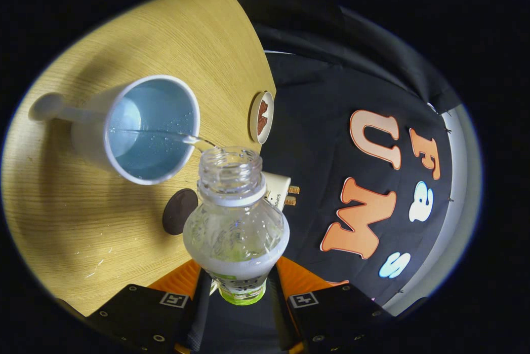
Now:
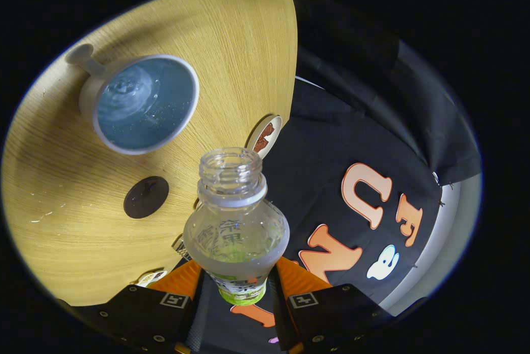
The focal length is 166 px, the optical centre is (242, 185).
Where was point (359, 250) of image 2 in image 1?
[393, 194]
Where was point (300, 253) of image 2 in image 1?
[338, 212]
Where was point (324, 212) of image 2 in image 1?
[345, 166]
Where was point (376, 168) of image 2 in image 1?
[375, 110]
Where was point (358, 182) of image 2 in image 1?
[365, 128]
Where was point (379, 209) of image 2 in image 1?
[395, 148]
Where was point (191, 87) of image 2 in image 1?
[187, 98]
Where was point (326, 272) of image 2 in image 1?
[369, 225]
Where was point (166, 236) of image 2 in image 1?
hidden
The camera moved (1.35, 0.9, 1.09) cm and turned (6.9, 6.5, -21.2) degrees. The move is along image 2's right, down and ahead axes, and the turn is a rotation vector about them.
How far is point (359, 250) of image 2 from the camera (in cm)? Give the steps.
Match in image 1: (393, 194)
Lens distortion: too large to triangulate
Estimated depth ≈ 53.9 cm
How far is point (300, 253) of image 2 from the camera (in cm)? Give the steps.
Match in image 1: (338, 212)
Lens distortion: too large to triangulate
Estimated depth ≈ 57.7 cm
